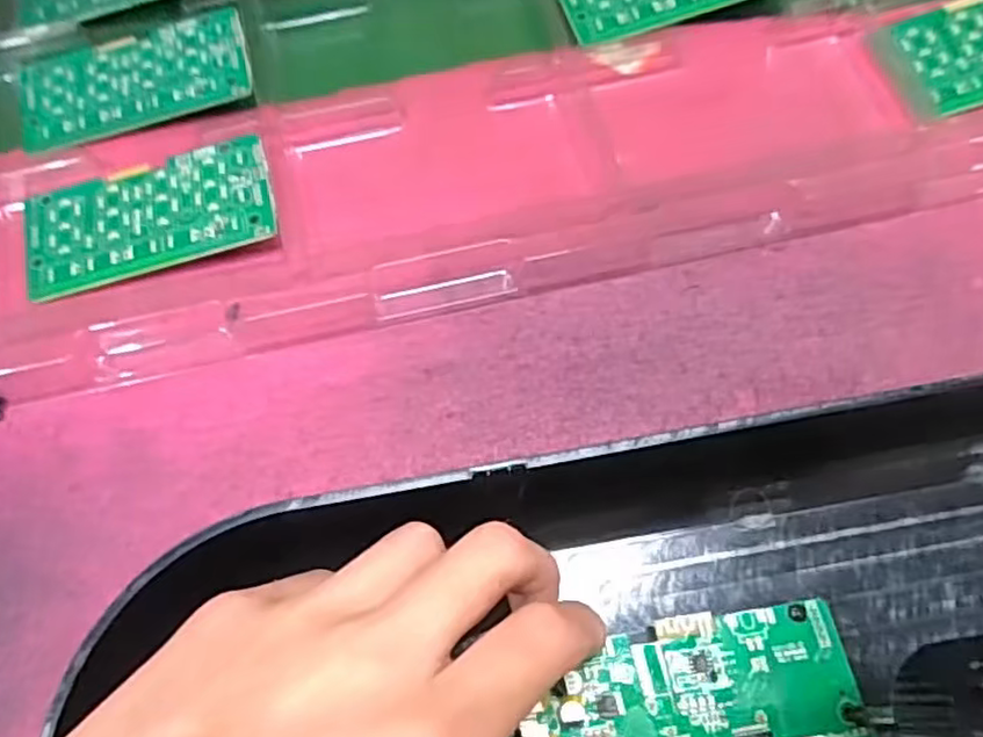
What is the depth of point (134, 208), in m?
0.28
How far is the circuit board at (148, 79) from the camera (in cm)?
30.8
